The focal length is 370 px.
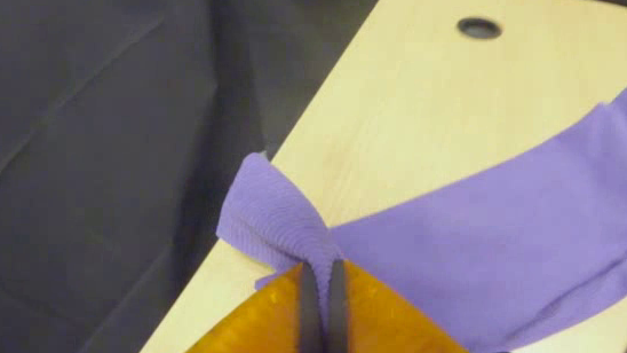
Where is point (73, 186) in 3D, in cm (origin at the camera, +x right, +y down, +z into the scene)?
(-42.2, 4.1, 54.4)

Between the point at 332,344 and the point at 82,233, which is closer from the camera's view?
the point at 332,344

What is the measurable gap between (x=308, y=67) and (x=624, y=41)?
708mm

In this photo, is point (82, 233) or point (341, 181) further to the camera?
point (82, 233)

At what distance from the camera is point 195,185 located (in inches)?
32.47

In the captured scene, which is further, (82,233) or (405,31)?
(82,233)

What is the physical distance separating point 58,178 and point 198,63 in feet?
1.341

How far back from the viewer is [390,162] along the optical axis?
275 millimetres

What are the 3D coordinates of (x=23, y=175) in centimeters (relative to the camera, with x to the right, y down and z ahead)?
(-46.5, 2.8, 44.8)

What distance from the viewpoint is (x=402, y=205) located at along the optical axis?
9.86 inches

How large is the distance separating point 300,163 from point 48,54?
474 mm

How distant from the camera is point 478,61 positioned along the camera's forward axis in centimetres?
32.8

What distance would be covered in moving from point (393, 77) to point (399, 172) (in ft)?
0.426

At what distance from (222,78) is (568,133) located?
29.34 inches

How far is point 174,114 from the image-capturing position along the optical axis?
714 mm

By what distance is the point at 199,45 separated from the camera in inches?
28.17

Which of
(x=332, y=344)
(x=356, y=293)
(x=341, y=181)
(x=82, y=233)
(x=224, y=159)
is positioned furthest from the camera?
(x=224, y=159)

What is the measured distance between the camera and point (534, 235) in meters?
0.213

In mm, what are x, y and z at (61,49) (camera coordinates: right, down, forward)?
(-414, -207, 448)

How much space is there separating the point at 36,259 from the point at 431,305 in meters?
0.631

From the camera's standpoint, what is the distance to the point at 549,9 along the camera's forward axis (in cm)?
36.8

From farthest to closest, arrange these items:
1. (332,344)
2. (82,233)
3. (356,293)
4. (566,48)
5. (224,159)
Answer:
(224,159)
(82,233)
(566,48)
(356,293)
(332,344)

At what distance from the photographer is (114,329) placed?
2.208ft
